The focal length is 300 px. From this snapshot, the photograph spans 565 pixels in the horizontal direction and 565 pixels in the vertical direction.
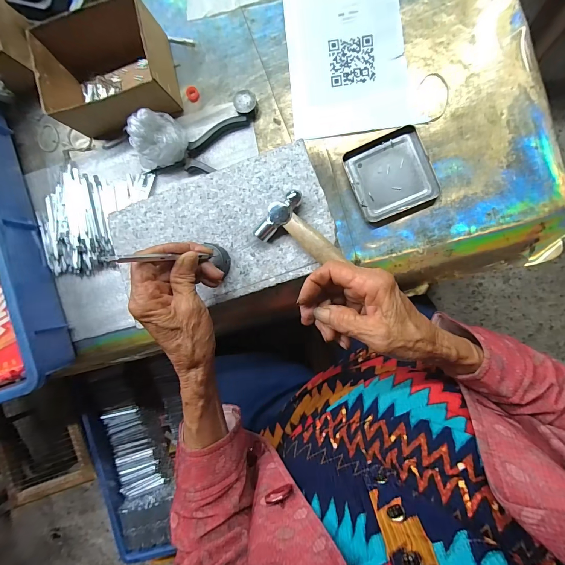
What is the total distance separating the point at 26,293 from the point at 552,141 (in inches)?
25.99

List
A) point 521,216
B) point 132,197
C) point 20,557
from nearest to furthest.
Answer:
point 521,216 → point 132,197 → point 20,557

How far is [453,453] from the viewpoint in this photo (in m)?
0.23

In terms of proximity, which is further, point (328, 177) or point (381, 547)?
point (328, 177)

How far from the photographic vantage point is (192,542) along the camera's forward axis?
0.29 m

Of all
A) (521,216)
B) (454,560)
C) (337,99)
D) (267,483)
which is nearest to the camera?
(454,560)

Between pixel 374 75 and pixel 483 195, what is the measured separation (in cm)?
20.5

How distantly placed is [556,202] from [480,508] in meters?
0.34

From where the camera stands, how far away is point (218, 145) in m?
0.42

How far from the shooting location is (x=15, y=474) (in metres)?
0.82

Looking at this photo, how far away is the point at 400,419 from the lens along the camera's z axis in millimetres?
261

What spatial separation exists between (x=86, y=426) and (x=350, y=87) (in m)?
0.86

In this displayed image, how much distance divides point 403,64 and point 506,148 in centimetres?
16.5

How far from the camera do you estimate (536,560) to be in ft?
0.52

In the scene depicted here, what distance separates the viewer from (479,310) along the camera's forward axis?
0.84 meters

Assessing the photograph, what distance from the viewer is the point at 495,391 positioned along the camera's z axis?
0.837 ft

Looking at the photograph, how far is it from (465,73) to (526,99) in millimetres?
77

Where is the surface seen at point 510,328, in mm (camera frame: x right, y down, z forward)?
(650, 127, 818)

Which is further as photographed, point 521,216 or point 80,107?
point 80,107

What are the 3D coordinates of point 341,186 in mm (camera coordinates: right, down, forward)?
(78, -125, 382)

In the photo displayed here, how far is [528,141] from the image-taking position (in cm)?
33.5

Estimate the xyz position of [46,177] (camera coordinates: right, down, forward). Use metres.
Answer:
(-0.352, -0.161, 0.475)

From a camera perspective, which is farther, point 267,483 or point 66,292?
point 66,292
